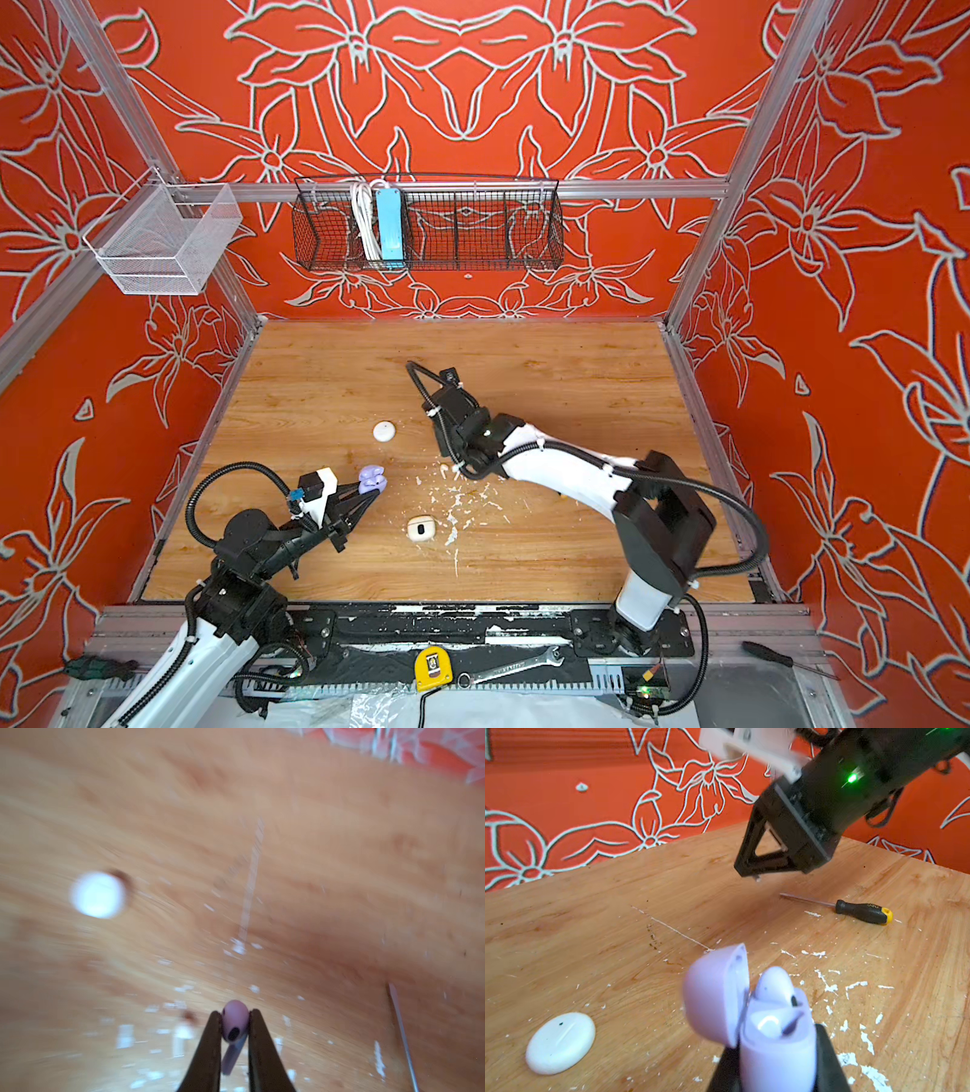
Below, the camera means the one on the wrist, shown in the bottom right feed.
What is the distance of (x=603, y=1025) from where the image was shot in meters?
0.31

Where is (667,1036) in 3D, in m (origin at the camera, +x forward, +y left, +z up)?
(0.296, 0.055, -0.113)

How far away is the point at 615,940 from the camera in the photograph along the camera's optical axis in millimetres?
416

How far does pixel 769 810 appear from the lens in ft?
0.63

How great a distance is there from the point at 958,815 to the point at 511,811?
91.5cm

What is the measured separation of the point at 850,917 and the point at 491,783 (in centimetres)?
61.2

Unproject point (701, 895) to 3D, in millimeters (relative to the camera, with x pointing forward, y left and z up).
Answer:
(503, 41, 26)

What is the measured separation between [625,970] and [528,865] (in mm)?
350

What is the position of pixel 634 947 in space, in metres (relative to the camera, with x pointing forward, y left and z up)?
(0.403, 0.119, -0.044)

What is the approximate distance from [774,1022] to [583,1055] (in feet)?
0.87

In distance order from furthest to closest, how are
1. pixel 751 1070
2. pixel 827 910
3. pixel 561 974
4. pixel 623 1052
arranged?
pixel 827 910
pixel 561 974
pixel 623 1052
pixel 751 1070

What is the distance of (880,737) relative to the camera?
151mm

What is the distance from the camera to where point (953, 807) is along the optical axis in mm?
568

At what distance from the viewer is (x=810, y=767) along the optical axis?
18.9cm

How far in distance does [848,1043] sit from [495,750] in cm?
63.7

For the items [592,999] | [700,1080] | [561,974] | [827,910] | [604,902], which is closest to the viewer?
[700,1080]

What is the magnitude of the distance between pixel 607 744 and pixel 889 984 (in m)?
0.64

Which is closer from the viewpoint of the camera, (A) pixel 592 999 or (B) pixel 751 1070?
(B) pixel 751 1070

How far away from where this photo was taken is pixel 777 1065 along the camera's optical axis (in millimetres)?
68

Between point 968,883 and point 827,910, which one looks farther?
point 968,883

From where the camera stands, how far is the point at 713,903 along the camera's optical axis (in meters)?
0.48

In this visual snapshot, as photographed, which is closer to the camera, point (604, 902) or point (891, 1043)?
point (891, 1043)

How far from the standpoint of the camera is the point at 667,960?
380 mm
